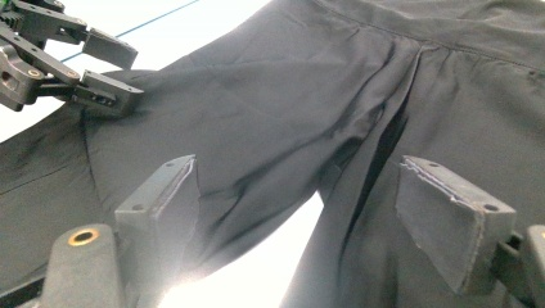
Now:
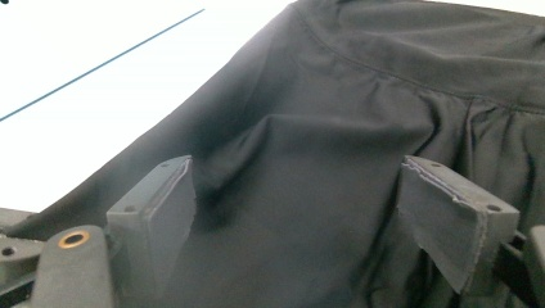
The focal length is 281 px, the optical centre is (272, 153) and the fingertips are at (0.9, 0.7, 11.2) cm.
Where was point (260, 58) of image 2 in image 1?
[268, 16]
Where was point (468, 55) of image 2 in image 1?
[426, 15]
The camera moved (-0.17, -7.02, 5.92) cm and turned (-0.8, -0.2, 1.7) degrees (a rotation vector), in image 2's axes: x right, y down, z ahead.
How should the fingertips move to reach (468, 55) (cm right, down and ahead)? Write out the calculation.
Match in image 1: (426, 15)
Lens distortion: small
Corrected for the turn = (426, 15) rotated by (0.8, 0.2, -1.7) degrees = (424, 5)
Parallax in y = 5 - 55 = -50 px
Pixels from centre = 5 - 153 = -148 px
Depth = (focal length * move down - pixels from centre * move ahead) / parallax = (281 * (-7.02) - (-148) * 5.92) / (-50) = (-1972.62 - (-876.16)) / (-50) = -1096.46 / (-50) = 21.9 cm
Right of the camera ~ 15.5 cm
Down from the camera ~ -7.7 cm
Offset = (right, down, depth) - fingertips = (15.5, -7.7, 21.9) - (0.9, 0.7, 11.2) = (14.6, -8.4, 10.7) cm
Between the fingers? no
